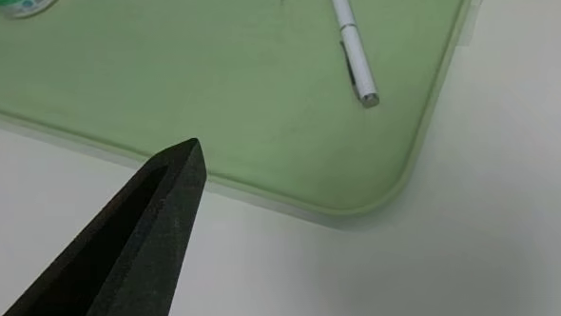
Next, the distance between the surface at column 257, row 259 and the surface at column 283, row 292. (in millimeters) ~23 mm
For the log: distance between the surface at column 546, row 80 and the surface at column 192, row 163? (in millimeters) ~229 mm
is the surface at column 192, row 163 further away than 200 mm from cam no
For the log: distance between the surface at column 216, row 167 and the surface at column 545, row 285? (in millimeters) ~177 mm
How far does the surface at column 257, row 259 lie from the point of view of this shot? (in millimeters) ~311 mm
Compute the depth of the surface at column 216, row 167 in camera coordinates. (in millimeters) ~337 mm
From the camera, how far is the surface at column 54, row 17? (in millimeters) ~418 mm
